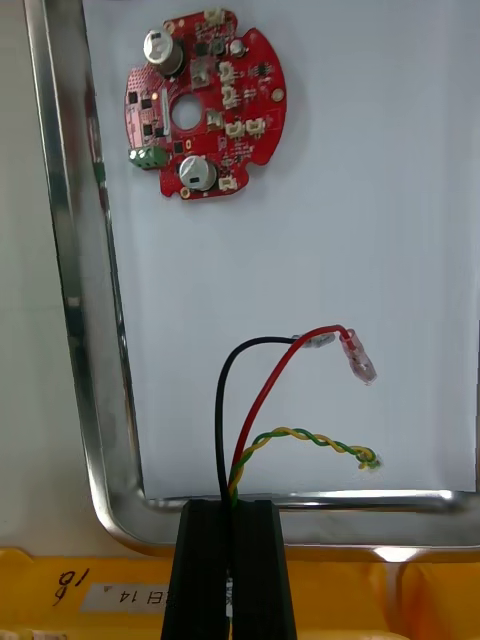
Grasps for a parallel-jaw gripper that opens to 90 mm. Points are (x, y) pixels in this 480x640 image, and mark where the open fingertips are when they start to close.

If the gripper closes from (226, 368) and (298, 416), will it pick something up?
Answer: Yes

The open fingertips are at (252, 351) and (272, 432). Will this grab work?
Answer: No

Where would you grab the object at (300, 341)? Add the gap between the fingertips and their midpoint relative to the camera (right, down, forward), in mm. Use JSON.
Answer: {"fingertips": [[239, 402], [303, 376]], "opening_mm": 42, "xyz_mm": [24, 42, 238]}

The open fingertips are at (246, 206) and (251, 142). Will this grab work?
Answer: No

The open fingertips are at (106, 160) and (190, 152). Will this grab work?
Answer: No

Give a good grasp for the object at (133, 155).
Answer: [[146, 128], [149, 185]]

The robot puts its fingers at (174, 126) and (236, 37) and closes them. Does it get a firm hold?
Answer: No

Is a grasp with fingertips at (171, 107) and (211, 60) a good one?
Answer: No

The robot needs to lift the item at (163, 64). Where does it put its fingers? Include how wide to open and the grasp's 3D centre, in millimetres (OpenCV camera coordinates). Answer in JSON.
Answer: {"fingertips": [[140, 85], [193, 27]], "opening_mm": 39, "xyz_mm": [-34, -136, 202]}

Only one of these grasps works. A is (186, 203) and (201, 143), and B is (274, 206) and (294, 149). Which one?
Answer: A

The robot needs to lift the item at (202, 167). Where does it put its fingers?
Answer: [[184, 208], [216, 142]]

